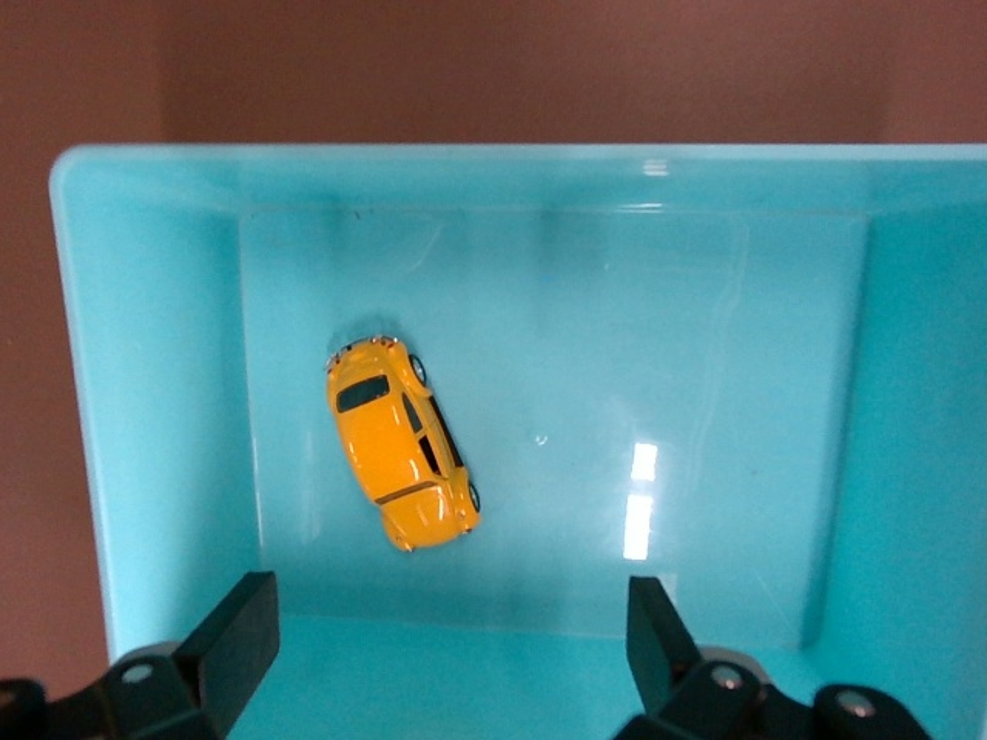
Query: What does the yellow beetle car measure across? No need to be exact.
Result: 5 centimetres
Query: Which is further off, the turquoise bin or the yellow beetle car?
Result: the yellow beetle car
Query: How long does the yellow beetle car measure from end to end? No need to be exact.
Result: 10 centimetres
